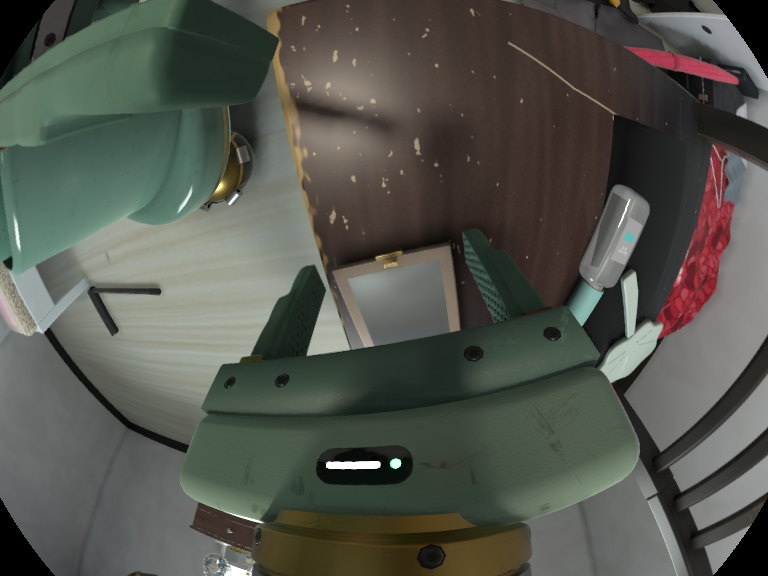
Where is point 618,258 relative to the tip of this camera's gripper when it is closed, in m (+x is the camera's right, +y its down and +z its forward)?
(0.156, -0.005, -0.023)

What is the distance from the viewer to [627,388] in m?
0.98

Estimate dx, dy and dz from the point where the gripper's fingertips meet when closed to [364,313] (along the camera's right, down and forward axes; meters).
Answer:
(-0.016, 0.032, 0.021)

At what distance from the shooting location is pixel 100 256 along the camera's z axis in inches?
25.80

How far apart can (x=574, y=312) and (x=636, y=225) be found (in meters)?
0.08

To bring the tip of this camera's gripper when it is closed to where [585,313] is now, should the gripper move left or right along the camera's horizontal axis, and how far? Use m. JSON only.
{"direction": "right", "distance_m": 0.147}

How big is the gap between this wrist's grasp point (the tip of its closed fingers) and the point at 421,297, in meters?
0.03

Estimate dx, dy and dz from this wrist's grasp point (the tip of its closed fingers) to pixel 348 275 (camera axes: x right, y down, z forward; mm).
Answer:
(-25, 8, 5)

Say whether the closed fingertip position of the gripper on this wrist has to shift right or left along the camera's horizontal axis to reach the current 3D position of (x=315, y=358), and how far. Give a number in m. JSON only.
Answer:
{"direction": "left", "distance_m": 0.023}

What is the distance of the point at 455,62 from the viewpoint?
0.09 m

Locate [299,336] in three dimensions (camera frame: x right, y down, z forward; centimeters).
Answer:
(-3.9, 2.2, 11.6)

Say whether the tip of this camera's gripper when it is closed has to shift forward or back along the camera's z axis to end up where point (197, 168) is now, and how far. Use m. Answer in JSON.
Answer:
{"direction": "forward", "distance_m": 0.154}

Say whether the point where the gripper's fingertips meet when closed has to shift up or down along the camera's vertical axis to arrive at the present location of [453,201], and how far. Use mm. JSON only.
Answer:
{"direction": "up", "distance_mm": 33}

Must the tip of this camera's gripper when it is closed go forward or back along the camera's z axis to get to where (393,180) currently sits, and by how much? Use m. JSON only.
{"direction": "back", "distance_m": 0.019}

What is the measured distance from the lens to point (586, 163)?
117 millimetres

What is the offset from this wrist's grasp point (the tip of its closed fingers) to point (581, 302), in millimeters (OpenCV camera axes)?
(142, 26, 4)

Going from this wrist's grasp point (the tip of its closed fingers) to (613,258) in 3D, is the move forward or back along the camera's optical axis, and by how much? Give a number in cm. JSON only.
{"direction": "back", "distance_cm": 2.3}

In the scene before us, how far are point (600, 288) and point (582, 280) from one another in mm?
16

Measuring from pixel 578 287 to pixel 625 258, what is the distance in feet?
0.14

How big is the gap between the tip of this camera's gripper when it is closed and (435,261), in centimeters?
2.6
